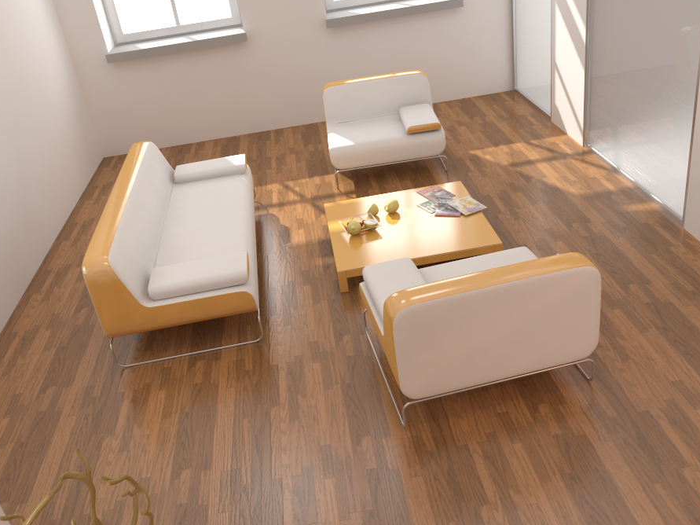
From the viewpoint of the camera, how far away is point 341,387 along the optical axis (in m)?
3.41

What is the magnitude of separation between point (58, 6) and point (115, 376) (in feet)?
13.8

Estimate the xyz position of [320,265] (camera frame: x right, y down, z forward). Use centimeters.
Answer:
(-19, 2, 452)

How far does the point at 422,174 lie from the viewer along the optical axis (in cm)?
559

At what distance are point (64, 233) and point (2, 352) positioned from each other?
163cm

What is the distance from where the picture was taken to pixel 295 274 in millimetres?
4455

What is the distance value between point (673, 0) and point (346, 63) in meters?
3.50

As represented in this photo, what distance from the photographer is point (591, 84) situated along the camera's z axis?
17.4 feet

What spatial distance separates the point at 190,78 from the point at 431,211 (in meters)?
3.37

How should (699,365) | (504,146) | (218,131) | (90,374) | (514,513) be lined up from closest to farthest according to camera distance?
1. (514,513)
2. (699,365)
3. (90,374)
4. (504,146)
5. (218,131)

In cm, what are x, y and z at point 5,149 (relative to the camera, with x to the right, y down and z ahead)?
(-238, -78, 483)

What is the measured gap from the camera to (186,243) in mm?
4224

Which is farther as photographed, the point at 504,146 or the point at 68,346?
the point at 504,146

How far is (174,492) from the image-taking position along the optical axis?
2.96 metres

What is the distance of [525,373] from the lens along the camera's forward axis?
3.07 meters

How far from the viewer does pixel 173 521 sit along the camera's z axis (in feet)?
9.28

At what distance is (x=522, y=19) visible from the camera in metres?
6.63

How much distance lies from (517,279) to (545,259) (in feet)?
0.62

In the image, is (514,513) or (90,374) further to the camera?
(90,374)

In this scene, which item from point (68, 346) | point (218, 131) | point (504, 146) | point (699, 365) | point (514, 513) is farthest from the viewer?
point (218, 131)

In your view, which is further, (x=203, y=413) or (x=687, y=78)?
(x=687, y=78)

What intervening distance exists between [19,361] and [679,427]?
346 cm

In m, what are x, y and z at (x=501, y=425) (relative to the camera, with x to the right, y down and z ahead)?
(0.66, 0.71, 3.04)
